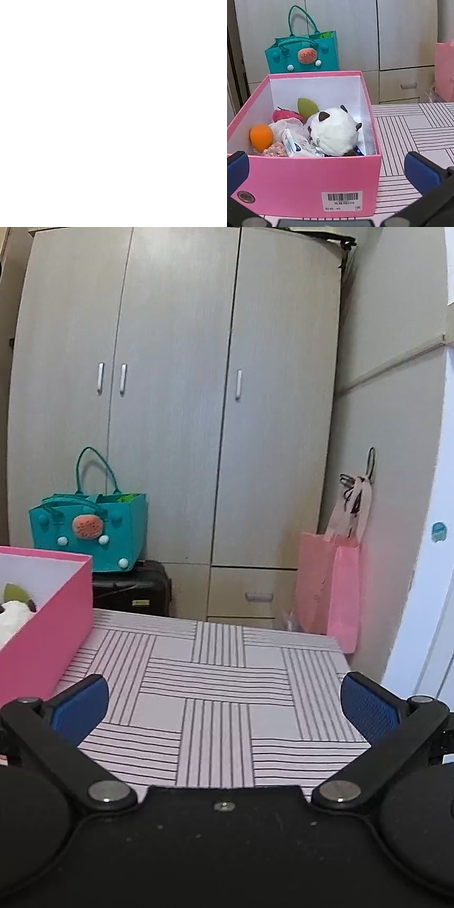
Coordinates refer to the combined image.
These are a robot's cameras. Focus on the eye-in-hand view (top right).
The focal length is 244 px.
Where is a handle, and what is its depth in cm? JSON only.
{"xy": [290, 21], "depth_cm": 114.8}
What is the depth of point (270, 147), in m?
0.388
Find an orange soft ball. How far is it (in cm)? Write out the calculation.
Position in the image: (261, 136)
Endpoints: (253, 126), (268, 147)
Size in the image = √((268 − 253)² + (147 − 126)²) = 26 px
Actual size ≈ 4.4 cm
Distance from the camera = focal length × actual size ÷ size in the image = 244 × 4.4 ÷ 26 = 41.3 cm
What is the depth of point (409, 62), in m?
1.268
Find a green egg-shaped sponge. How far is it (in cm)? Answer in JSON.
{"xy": [307, 105], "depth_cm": 52.2}
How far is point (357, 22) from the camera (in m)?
1.171
